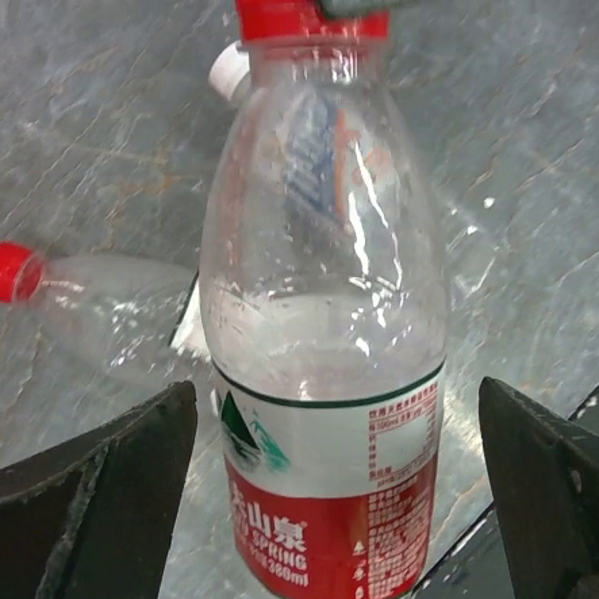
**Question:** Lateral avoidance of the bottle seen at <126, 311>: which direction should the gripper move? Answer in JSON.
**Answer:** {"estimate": "right"}

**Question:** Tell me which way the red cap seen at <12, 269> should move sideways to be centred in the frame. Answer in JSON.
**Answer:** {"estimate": "right"}

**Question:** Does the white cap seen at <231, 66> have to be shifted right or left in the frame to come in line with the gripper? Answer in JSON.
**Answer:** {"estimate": "right"}

